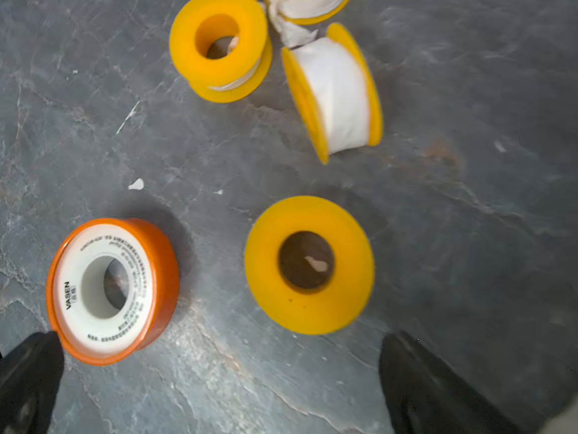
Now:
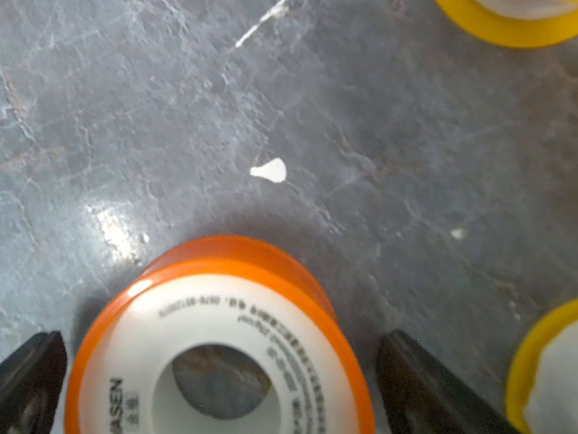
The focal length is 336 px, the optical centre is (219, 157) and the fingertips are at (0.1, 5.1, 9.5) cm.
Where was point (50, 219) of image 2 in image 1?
[47, 232]
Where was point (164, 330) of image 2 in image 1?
[82, 256]
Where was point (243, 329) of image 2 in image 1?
[112, 247]
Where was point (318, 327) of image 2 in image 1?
[136, 237]
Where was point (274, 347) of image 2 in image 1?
[123, 251]
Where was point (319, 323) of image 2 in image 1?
[137, 236]
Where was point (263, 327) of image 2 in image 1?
[118, 244]
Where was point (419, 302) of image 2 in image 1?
[208, 229]
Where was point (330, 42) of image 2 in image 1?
[154, 121]
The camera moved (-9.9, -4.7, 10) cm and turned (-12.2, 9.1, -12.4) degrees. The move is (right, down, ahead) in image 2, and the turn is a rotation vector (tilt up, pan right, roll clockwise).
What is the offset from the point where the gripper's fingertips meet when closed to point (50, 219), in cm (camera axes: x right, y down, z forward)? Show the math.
Same point in image 1: (47, 232)
Lens distortion: small
Corrected for the turn = (47, 232) rotated by (12.2, -9.1, 12.4) degrees = (-29, 116)
Disparity in y = 116 - 219 = -103 px
Pixels from centre = 116 - 157 = -41 px
Depth = (focal length × move down - pixels from centre × move ahead) / disparity = (336 × (-4.7) - (-41) × 10) / (-103) = (-1579.2 - (-410)) / (-103) = -1169.2 / (-103) = 11.4 cm
Right of the camera ≈ -5.7 cm
Down from the camera ≈ 1.9 cm
From the fingertips = (right, down, depth) - fingertips = (-5.7, 1.9, 11.4) - (0.1, 5.1, 9.5) = (-5.8, -3.2, 1.9) cm
Would the fingertips close on that exact spot? no
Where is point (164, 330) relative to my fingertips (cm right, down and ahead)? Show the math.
Same point in image 1: (82, 256)
Lens distortion: small
Corrected for the turn = (82, 256) rotated by (12.2, -9.1, 12.4) degrees = (9, 148)
Disparity in y = 148 - 330 = -182 px
Pixels from centre = 148 - 157 = -9 px
Depth = (focal length × move down - pixels from centre × move ahead) / disparity = (336 × (-4.7) - (-9) × 10) / (-182) = (-1579.2 - (-90)) / (-182) = -1489.2 / (-182) = 8.2 cm
Right of the camera ≈ -1.3 cm
Down from the camera ≈ 3.9 cm
From the fingertips = (right, down, depth) - fingertips = (-1.3, 3.9, 8.2) - (0.1, 5.1, 9.5) = (-1.4, -1.2, -1.3) cm
Would the fingertips close on that exact spot? maybe
